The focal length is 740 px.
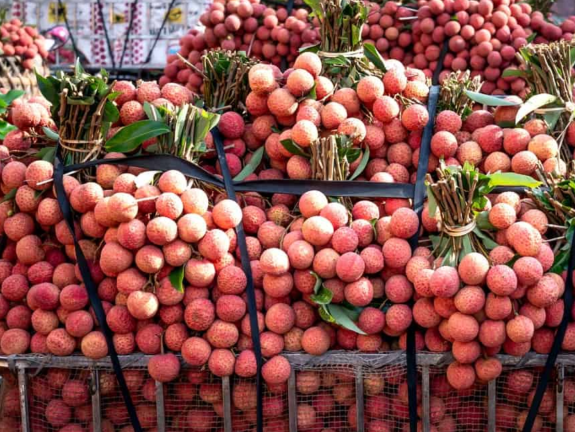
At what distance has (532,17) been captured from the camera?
314cm

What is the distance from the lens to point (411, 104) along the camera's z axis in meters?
1.91

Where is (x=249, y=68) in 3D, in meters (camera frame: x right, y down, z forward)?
(-0.10, -0.39, 2.00)

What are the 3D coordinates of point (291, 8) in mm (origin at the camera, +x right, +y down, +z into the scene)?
(20, -895, 3209)

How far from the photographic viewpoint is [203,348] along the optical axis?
63.8 inches

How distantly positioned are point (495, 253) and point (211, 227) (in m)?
0.63

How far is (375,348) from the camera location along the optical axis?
1.65m

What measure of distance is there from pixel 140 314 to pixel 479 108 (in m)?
1.23

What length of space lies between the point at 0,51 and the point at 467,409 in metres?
2.60

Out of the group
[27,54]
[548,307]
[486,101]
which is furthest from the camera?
[27,54]

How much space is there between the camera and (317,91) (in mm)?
1906

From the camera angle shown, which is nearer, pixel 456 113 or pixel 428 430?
pixel 428 430

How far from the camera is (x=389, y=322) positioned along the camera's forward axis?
1.61m

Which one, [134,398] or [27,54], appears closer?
[134,398]

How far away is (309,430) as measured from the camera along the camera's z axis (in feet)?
5.62

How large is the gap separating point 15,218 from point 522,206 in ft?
3.88

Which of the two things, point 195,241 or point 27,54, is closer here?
point 195,241

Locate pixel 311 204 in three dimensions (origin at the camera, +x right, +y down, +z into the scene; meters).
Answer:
(0.06, -0.03, 1.71)

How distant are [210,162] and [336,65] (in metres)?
0.44

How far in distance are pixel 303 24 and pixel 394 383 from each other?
5.67ft

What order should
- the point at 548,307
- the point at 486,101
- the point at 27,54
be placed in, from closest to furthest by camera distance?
the point at 548,307, the point at 486,101, the point at 27,54

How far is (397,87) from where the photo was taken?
1907 mm

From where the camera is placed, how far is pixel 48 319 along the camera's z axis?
5.64 feet
